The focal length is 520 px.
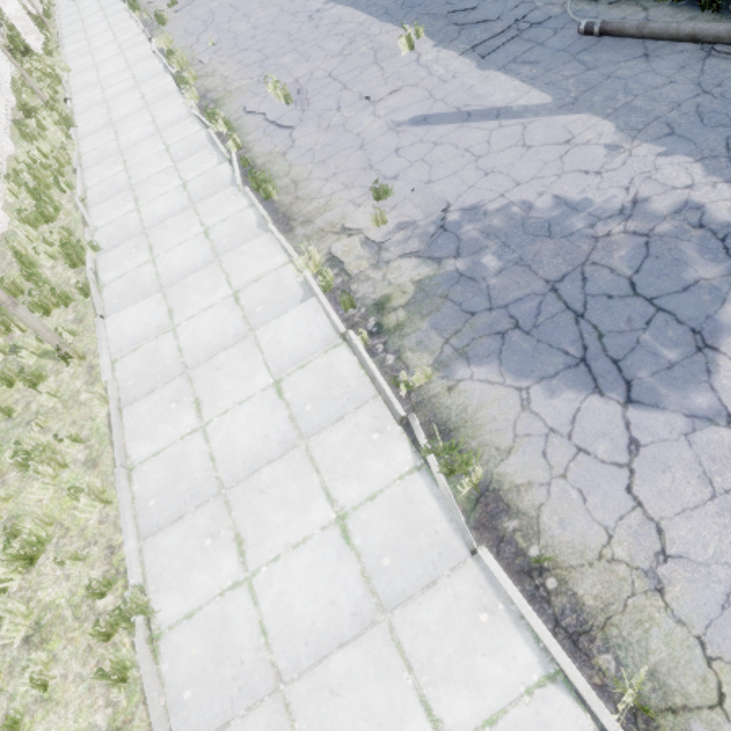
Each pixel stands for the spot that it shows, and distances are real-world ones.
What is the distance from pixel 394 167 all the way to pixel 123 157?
7.21 m

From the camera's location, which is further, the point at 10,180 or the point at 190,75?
the point at 190,75

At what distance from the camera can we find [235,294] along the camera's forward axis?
7783 mm

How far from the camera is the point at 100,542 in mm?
5983

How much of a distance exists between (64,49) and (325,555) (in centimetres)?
2308

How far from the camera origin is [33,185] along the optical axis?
12.5m

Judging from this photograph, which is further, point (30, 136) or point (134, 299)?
point (30, 136)

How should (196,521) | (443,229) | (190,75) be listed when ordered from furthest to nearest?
(190,75), (443,229), (196,521)

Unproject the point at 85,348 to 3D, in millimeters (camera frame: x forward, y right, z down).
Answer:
(8108, -4232, -304)

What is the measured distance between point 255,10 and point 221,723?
1845cm

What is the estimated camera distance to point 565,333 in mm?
5657

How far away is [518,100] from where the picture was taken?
8.58m

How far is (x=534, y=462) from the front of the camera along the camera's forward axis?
16.3ft

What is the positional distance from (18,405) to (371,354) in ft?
17.4

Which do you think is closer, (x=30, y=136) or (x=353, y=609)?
(x=353, y=609)

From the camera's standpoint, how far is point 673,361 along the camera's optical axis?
16.7 ft

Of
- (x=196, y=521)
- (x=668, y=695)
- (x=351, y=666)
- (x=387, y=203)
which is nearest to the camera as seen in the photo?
(x=668, y=695)

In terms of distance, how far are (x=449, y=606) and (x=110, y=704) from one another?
3.12 meters

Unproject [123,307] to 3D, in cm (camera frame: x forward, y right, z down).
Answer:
(845, -385, -97)

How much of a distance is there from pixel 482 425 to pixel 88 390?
5047 mm

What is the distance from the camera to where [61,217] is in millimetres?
11039

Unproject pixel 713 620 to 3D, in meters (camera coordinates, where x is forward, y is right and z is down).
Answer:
(3.91, 2.56, 1.85)

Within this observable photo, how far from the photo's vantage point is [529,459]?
16.4 ft
